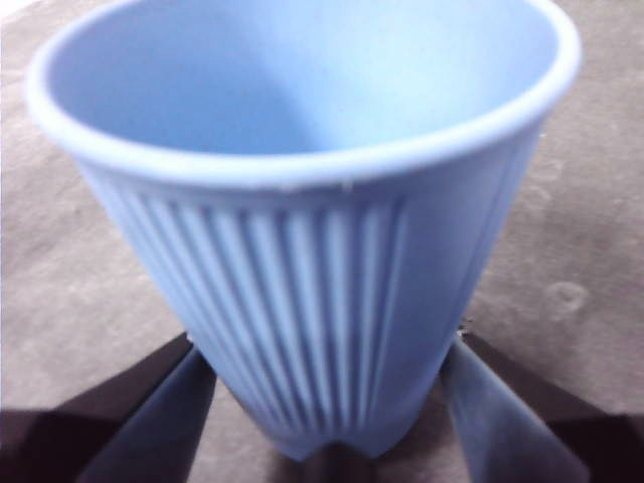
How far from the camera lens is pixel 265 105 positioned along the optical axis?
0.369 ft

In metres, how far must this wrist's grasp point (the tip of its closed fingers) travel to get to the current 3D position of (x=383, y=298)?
0.068

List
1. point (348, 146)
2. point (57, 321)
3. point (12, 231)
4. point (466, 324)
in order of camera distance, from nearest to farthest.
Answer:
point (348, 146) < point (466, 324) < point (57, 321) < point (12, 231)

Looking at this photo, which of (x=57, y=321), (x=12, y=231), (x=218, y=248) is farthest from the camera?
(x=12, y=231)

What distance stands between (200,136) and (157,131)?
0.012m

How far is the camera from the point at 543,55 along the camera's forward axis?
6.6cm

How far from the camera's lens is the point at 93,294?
0.674 feet

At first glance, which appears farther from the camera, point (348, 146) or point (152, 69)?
point (348, 146)

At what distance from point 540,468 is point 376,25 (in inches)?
3.67

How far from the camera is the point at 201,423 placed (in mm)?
114

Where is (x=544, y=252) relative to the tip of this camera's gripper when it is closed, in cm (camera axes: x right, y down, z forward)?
(7.8, -2.2, 3.2)

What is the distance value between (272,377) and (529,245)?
4.82 inches

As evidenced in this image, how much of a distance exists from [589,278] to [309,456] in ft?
0.367

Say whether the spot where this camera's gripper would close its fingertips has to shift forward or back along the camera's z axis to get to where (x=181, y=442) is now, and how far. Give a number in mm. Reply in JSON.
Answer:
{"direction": "back", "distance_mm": 31}

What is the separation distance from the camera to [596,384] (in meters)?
0.131

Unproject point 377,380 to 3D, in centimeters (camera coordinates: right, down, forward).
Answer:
(0.9, 2.7, 8.7)

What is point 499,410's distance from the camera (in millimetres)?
94

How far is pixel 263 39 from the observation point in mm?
105

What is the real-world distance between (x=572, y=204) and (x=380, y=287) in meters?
0.143

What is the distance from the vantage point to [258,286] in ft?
0.216

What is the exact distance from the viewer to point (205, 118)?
0.343ft

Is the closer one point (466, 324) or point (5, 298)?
point (466, 324)

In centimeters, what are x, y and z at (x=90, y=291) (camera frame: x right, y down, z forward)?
(-10.9, 2.3, 20.8)

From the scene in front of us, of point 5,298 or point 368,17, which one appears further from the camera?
point 5,298

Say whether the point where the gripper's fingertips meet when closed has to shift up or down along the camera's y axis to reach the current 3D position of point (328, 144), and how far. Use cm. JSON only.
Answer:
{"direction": "up", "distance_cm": 5.1}

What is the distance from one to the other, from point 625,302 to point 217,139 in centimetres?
13.4

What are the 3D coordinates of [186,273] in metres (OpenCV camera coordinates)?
(-0.021, 0.005, 0.068)
